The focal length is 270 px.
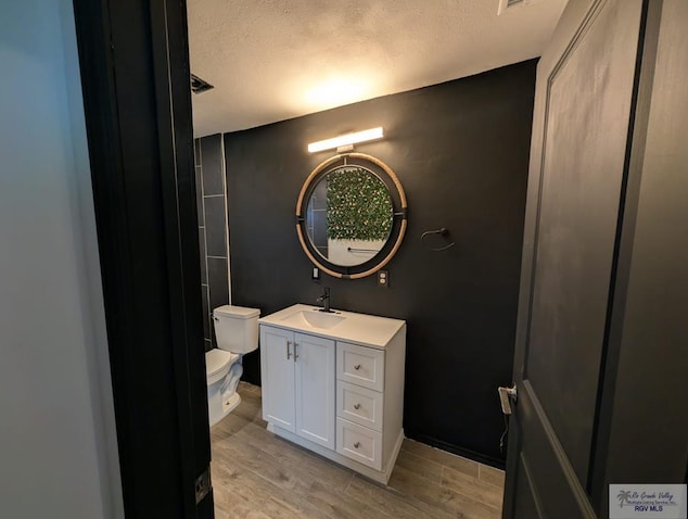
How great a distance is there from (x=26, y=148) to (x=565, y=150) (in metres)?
1.06

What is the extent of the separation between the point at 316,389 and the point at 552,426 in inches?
51.4

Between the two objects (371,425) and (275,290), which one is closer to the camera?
(371,425)

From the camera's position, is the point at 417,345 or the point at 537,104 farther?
the point at 417,345

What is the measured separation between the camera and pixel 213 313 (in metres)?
2.54

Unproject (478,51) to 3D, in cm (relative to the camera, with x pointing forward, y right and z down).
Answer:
(134, 66, -103)

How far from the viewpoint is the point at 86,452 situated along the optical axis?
47cm

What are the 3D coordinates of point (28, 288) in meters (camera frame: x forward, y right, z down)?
(0.40, -0.47, 0.04)

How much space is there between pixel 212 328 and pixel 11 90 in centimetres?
267

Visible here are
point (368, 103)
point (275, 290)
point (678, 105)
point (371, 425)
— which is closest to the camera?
point (678, 105)

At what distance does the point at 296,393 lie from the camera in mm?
1781

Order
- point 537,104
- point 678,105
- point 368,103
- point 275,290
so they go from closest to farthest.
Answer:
point 678,105
point 537,104
point 368,103
point 275,290

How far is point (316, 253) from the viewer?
2122 mm

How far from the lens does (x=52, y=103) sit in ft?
1.35

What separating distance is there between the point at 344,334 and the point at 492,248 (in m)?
1.01

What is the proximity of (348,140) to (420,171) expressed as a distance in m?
0.52

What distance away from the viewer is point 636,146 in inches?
17.2

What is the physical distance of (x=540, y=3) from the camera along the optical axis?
1063 millimetres

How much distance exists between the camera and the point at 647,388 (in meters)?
0.40

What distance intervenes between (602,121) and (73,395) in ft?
3.52

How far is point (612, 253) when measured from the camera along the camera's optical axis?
0.48m

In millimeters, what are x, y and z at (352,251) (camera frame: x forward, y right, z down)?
(1995, 59, -60)

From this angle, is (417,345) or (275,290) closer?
(417,345)
